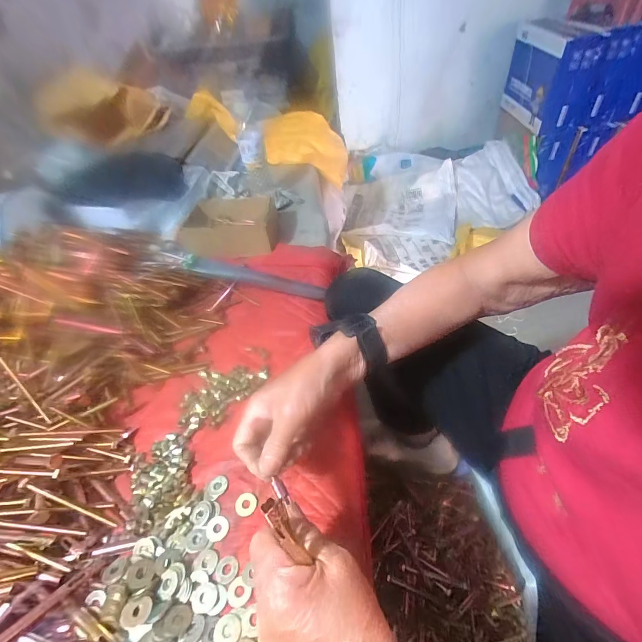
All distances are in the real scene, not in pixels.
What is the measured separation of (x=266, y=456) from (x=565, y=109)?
192.8 centimetres

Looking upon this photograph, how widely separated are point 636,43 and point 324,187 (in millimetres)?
1498

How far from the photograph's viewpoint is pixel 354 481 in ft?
1.254

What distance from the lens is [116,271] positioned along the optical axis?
1.964 feet

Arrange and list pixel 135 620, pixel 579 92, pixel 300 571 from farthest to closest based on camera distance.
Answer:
pixel 579 92 → pixel 135 620 → pixel 300 571

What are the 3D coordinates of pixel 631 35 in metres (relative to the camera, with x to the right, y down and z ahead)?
(1.286, -1.180, 1.345)

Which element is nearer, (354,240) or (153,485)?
(153,485)

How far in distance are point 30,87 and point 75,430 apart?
1479 mm

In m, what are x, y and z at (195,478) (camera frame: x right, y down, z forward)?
(-0.140, 0.176, 0.396)

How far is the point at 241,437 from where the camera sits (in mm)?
327

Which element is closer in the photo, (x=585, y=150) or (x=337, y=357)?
(x=337, y=357)

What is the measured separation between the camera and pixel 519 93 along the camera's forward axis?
1499mm

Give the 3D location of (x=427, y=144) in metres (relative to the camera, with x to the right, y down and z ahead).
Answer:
(0.688, -1.138, 2.172)

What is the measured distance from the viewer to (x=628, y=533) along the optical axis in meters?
0.215

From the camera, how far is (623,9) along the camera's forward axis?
50.21 inches

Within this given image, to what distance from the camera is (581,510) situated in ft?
0.851

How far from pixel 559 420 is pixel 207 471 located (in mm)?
357

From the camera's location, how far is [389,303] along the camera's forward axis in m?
0.369

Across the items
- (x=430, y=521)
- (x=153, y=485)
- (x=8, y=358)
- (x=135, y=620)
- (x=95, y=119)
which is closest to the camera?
(x=135, y=620)

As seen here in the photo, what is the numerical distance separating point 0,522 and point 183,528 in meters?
0.165

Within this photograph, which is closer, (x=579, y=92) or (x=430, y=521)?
(x=430, y=521)

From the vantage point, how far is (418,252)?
4.481 feet

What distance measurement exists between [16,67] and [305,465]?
165.4cm
